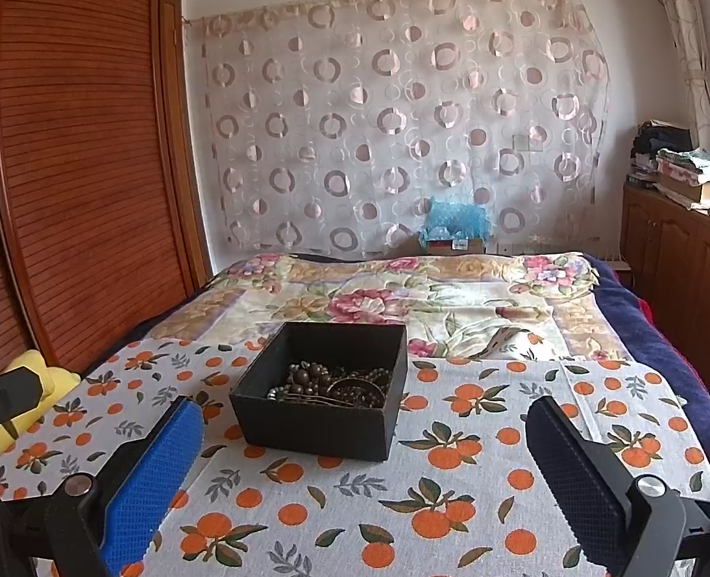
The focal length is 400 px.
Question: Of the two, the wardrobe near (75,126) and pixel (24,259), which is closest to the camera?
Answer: pixel (24,259)

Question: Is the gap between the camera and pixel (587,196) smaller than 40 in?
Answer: no

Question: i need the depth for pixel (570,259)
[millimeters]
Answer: 1333 mm

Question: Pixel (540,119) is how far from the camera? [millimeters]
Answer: 1784 mm

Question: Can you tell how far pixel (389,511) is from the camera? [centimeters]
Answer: 25.0 cm

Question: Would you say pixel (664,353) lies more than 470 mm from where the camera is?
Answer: yes

